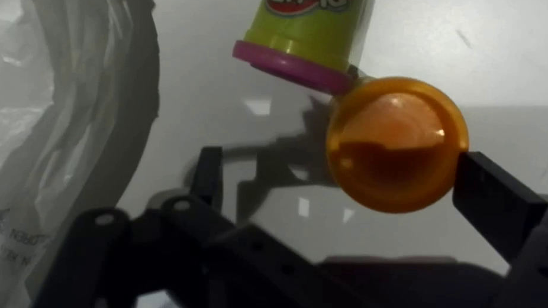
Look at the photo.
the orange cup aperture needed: 5 centimeters.
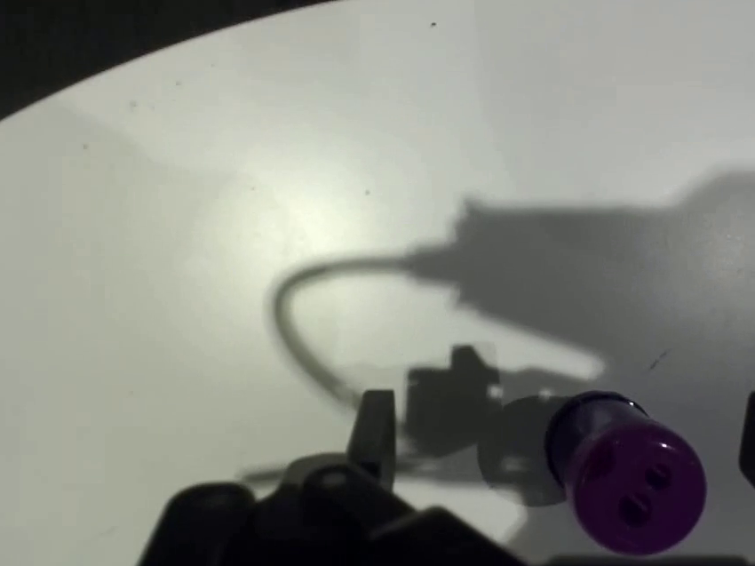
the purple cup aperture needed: 4 centimeters.
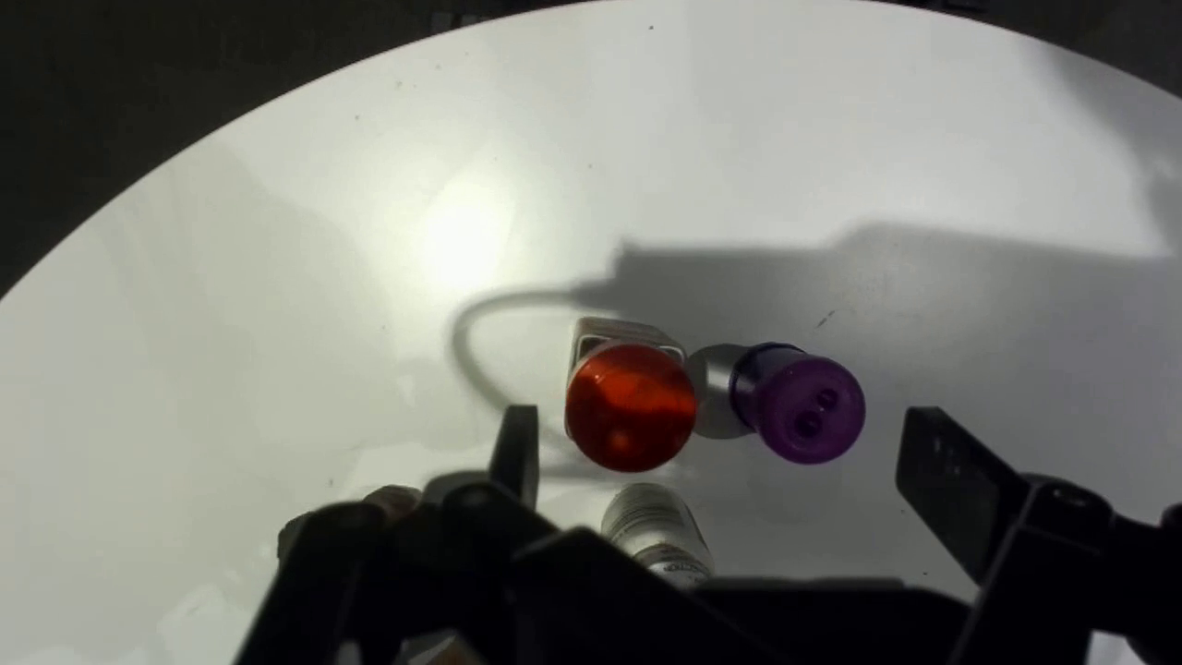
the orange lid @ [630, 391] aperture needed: 4 centimeters.
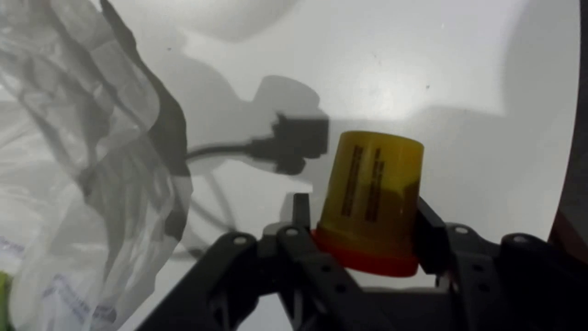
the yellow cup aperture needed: 4 centimeters.
